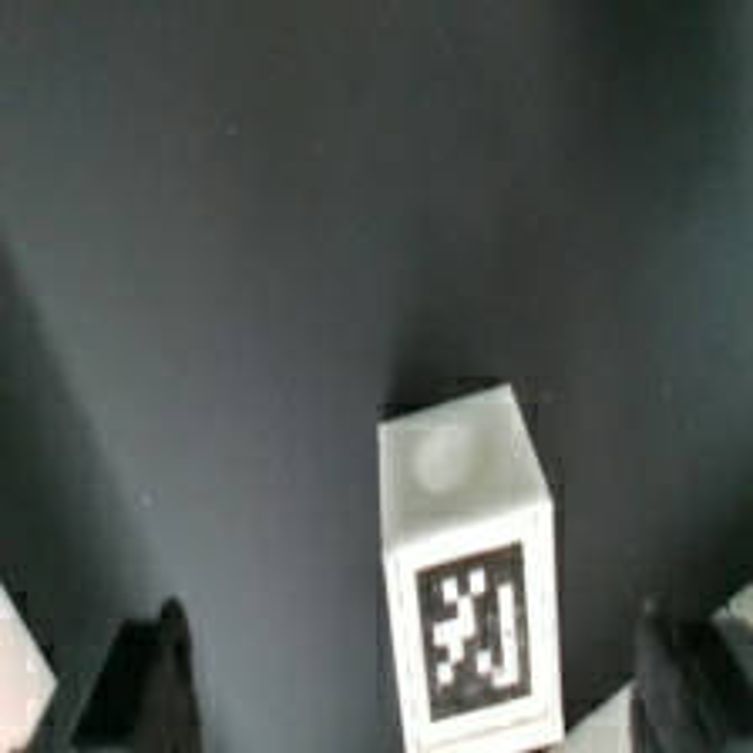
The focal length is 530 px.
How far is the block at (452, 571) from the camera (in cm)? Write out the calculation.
True size ≈ 3.0 cm
Endpoints: (386, 574), (554, 567)
Apparent size = √((554 − 386)² + (574 − 567)²) = 168 px
Distance from the camera = focal length × true size ÷ apparent size = 530 × 3.0 ÷ 168 = 9.5 cm
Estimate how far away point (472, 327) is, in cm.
11.8
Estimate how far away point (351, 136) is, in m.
0.109
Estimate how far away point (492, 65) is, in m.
0.107
